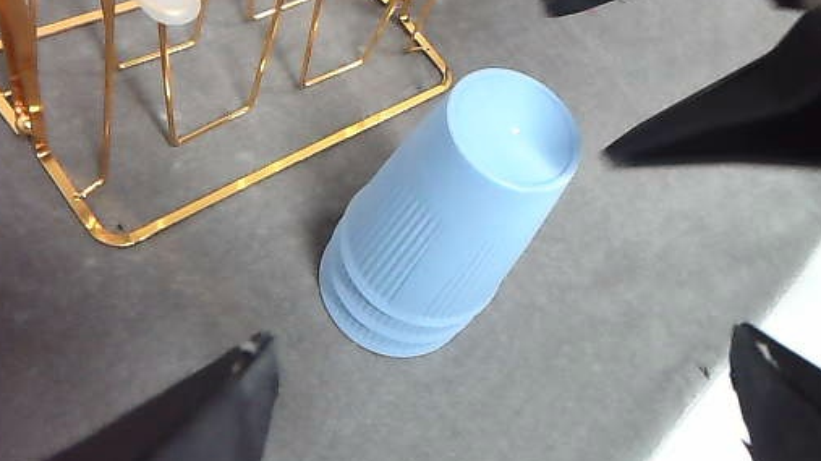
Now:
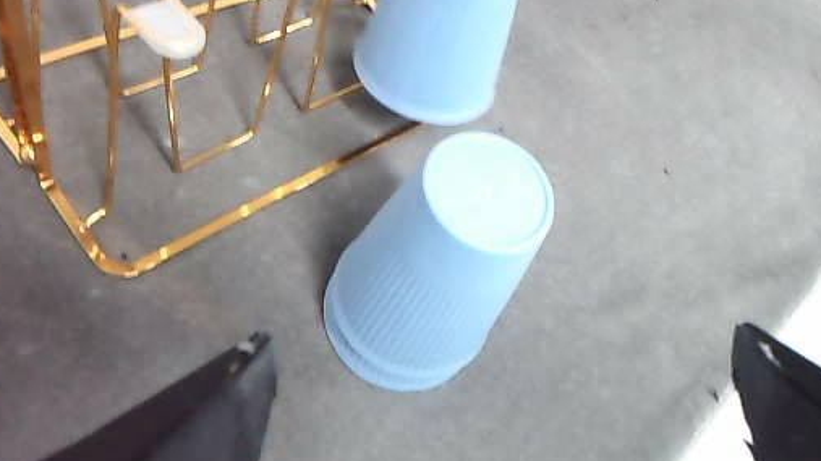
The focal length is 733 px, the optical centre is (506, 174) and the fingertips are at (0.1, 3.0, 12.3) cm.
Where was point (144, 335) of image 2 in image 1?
[140, 304]
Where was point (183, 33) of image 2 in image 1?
[180, 0]
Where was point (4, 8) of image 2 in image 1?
out of view
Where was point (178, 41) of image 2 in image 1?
[175, 8]
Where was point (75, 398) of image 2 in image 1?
[71, 364]
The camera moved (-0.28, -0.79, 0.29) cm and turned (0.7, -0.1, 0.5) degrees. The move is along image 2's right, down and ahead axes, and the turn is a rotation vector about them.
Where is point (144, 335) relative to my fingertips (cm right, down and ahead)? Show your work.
Same point in image 1: (140, 304)
Lens distortion: small
With the camera's turn undone = (140, 304) rotated by (-0.7, 0.1, -0.5) degrees = (142, 316)
Shift in y = 316 − 335 = -19 px
Pixels from centre = 316 − 174 = 142 px
Depth = (focal length × move down − pixels from centre × move ahead) / shift = (733 × (-0.79) − 142 × 0.29) / (-19) = (-579.07 − 41.18) / (-19) = -620.25 / (-19) = 32.6 cm
Right of the camera ≈ -15.9 cm
Down from the camera ≈ 7.1 cm
From the fingertips = (right, down, depth) − fingertips = (-15.9, 7.1, 32.6) − (0.1, 3.0, 12.3) = (-16.0, 4.1, 20.3) cm
Would closing now pinch that exact spot? no
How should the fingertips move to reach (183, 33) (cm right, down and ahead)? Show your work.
Same point in image 1: (180, 0)
Lens distortion: small
With the camera's turn undone = (180, 0) rotated by (-0.7, 0.1, -0.5) degrees = (181, 12)
Shift in y = 12 − 33 = -21 px
Pixels from centre = 12 − 174 = -162 px
Depth = (focal length × move down − pixels from centre × move ahead) / shift = (733 × (-0.79) − (-162) × 0.29) / (-21) = (-579.07 − (-46.98)) / (-21) = -532.09 / (-21) = 25.3 cm
Right of the camera ≈ -11.0 cm
Down from the camera ≈ -4.8 cm
From the fingertips = (right, down, depth) − fingertips = (-11.0, -4.8, 25.3) − (0.1, 3.0, 12.3) = (-11.1, -7.8, 13.0) cm
Would closing now pinch that exact spot? no
